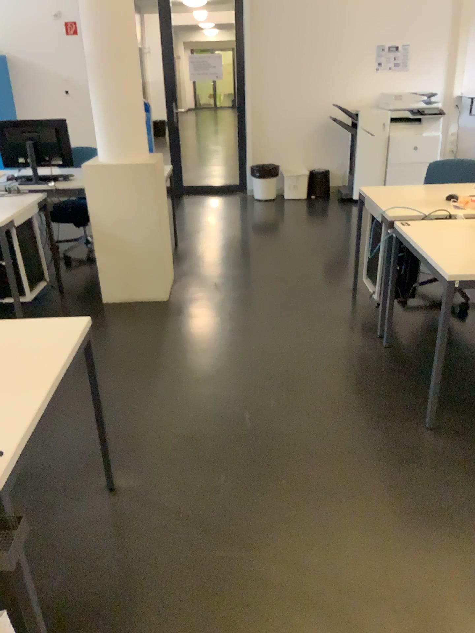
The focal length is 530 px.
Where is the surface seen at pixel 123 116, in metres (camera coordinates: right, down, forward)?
(-0.72, -1.23, 3.37)

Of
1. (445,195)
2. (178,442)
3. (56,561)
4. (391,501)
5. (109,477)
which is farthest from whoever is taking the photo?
(445,195)

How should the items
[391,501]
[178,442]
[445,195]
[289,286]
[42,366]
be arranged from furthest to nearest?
[289,286], [445,195], [178,442], [391,501], [42,366]

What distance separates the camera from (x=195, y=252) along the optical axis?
4.77 m

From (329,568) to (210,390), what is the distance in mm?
1147

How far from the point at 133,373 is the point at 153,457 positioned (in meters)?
0.72

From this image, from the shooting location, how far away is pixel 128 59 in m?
3.24

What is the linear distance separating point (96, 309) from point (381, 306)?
191 cm

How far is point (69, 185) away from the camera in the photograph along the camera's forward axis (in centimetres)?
424

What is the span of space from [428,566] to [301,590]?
0.42 meters

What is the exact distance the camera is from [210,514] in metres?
1.92

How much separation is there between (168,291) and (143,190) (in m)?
0.76

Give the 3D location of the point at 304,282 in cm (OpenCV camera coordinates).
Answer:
(52, -21, 403)

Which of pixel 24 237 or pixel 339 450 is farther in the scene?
pixel 24 237

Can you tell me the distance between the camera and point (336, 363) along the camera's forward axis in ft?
9.47

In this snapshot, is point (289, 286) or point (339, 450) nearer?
point (339, 450)

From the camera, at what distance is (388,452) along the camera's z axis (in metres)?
2.20

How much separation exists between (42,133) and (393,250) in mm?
2806

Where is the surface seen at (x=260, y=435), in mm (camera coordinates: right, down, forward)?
(103, 555, 2342)

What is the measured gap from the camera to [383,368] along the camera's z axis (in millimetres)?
2822

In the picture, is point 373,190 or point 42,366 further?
point 373,190

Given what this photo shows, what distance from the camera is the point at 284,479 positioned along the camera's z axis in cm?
207

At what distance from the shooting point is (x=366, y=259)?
3477mm
